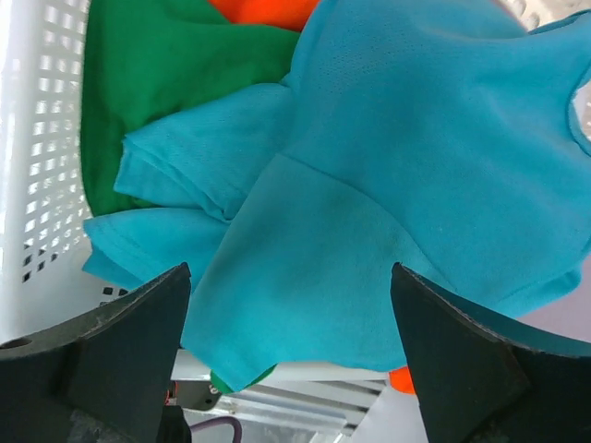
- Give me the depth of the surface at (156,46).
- 0.181 m.
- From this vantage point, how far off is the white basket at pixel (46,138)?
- 0.178 m.
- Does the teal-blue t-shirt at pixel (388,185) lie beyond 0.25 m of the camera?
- No.
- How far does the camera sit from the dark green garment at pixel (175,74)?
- 0.188 m.
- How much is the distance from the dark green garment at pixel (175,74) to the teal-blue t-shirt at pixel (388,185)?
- 0.123 m.
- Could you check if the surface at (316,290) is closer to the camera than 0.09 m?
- No.
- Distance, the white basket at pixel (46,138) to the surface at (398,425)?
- 0.470 m.
